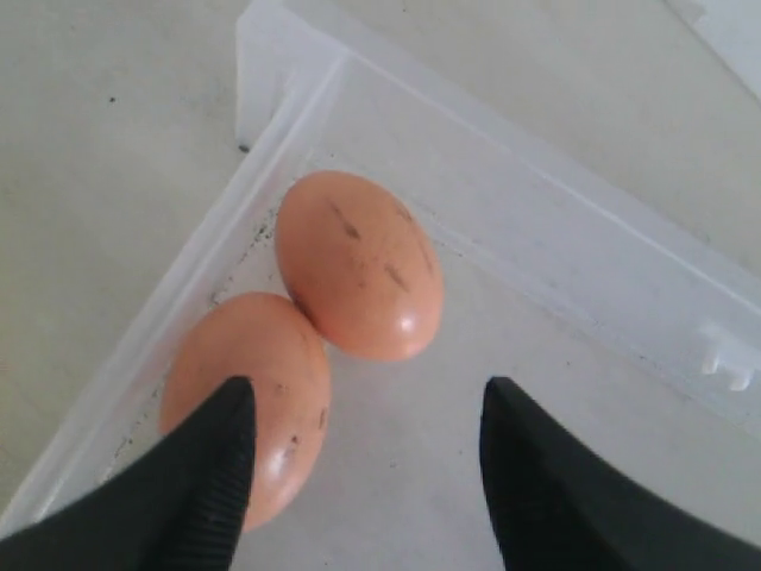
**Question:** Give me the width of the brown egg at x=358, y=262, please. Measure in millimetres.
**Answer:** ~39 millimetres

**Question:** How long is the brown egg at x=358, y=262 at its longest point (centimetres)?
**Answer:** ~5.6 centimetres

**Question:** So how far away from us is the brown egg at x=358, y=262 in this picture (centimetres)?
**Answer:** ~14.6 centimetres

